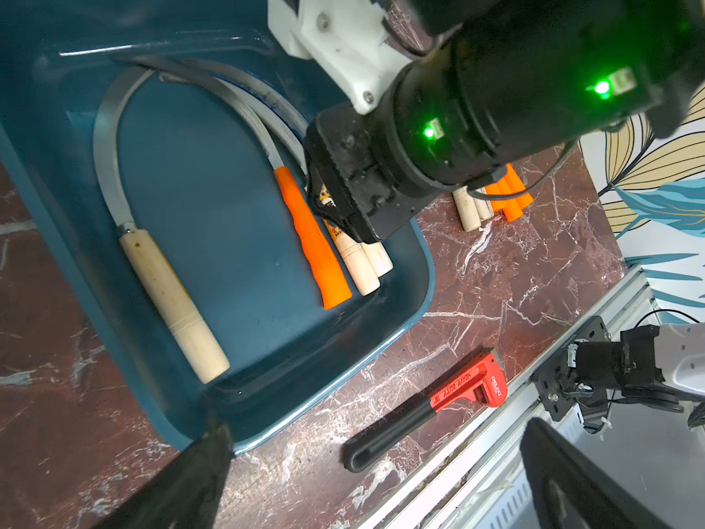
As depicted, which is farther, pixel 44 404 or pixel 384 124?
pixel 44 404

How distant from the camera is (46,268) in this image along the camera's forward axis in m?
0.243

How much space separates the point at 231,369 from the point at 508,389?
1.141 feet

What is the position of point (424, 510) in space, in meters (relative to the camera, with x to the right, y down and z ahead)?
(0.079, 0.249, 0.314)

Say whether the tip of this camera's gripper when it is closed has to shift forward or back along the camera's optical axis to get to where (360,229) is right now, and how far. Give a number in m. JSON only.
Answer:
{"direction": "forward", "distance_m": 0.061}

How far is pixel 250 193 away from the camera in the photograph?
303mm

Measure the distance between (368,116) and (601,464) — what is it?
1.909ft

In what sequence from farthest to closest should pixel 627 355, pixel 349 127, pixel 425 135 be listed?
pixel 627 355 → pixel 349 127 → pixel 425 135

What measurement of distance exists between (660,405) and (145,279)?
559mm

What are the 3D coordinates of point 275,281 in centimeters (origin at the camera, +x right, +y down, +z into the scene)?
(-7.4, 1.6, 29.7)

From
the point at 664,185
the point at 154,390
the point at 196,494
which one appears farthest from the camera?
the point at 664,185

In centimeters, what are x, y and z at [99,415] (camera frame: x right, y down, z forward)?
(-18.8, 10.6, 23.8)

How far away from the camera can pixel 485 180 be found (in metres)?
0.136

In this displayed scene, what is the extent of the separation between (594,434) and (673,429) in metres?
0.245

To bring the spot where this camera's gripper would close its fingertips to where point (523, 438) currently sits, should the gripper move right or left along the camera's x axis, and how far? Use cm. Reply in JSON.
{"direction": "right", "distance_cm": 4.7}

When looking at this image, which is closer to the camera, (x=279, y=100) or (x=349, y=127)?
(x=349, y=127)

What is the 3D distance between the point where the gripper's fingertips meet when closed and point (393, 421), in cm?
24.0

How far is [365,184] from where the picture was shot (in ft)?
0.498

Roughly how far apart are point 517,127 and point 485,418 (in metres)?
0.367

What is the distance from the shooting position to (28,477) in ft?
0.722

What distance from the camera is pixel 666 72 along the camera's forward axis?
0.232 feet

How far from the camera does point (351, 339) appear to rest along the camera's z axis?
289mm

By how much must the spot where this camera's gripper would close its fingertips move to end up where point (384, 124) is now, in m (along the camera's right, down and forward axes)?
(0.007, -0.113, 0.045)

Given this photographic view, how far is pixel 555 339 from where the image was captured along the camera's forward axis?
440mm

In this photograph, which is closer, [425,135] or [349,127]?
[425,135]

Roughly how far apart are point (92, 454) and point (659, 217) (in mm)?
870

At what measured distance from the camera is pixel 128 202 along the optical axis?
0.266 metres
